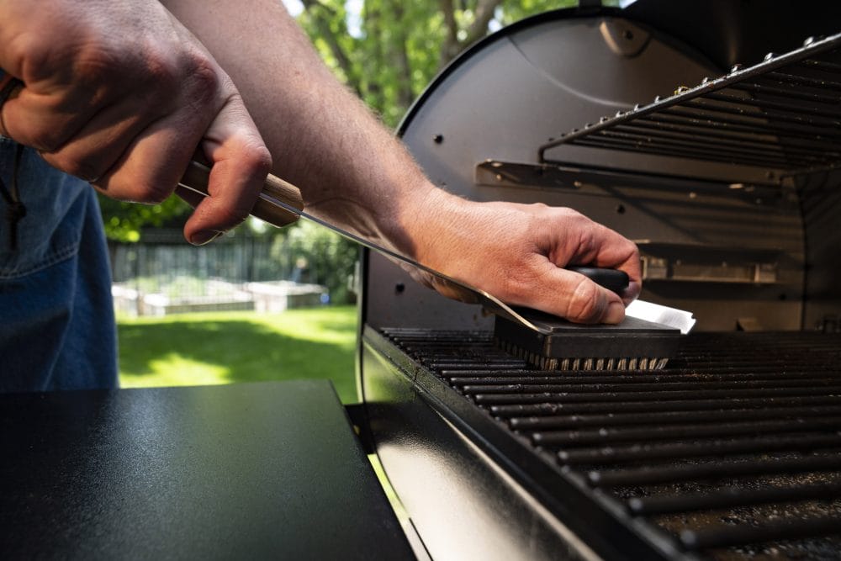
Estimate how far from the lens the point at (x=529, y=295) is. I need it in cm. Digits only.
51.5
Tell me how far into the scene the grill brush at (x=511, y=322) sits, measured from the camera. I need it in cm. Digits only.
50.8
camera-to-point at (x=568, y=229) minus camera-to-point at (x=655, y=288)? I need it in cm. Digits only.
-16.1
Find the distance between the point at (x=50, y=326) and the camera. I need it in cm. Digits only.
65.1
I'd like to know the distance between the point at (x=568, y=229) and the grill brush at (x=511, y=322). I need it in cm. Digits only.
8.5
